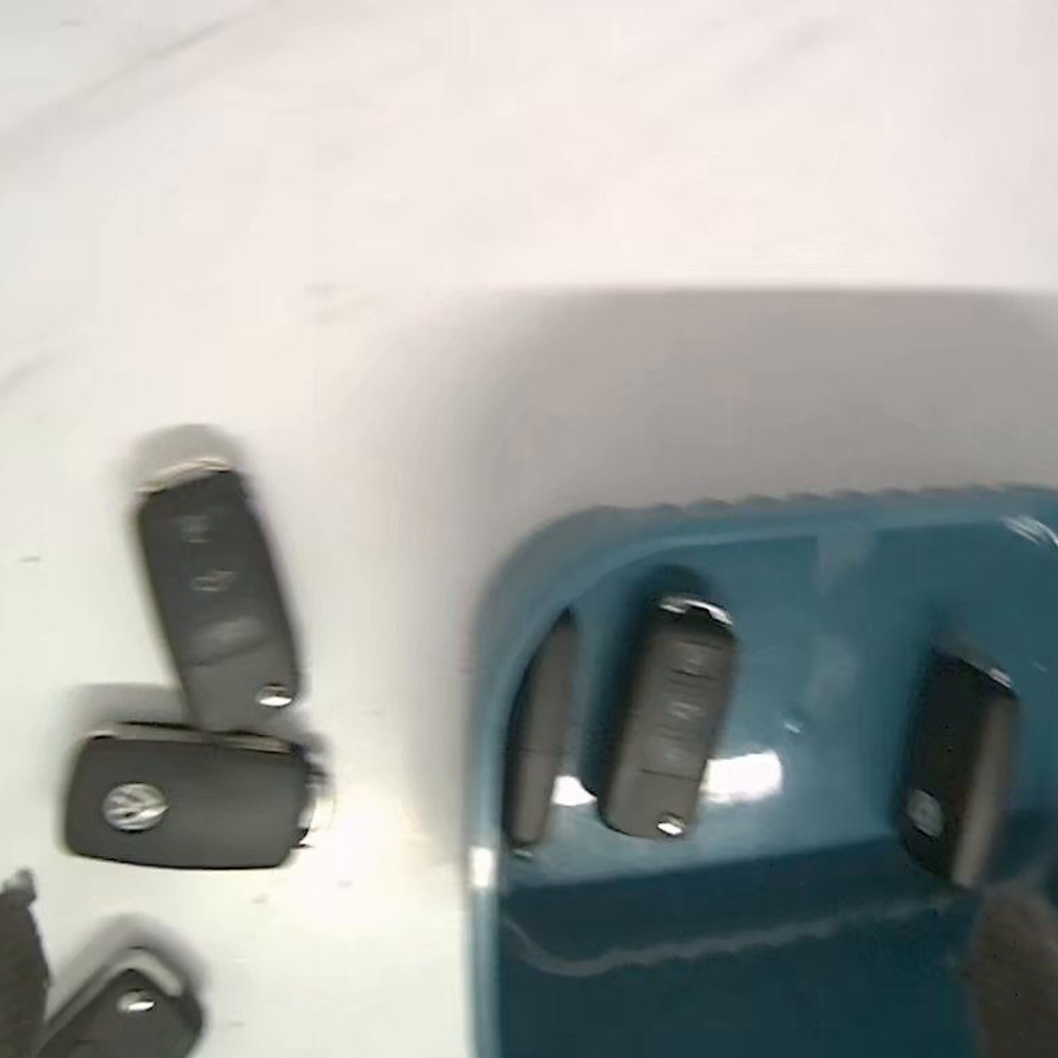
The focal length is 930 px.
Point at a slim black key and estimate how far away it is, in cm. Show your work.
Location: (210, 565)
Edges: (181, 469), (255, 725)
Apparent size = sqrt((255 - 181)^2 + (725 - 469)^2) = 266 px
True size ≈ 6.7 cm
Depth = focal length * true size / apparent size = 930 * 6.7 / 266 = 23.4 cm
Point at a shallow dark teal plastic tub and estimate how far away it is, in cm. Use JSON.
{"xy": [713, 989], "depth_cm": 28.0}
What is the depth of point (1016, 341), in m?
0.306
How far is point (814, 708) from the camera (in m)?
0.300
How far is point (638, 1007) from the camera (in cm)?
27.3
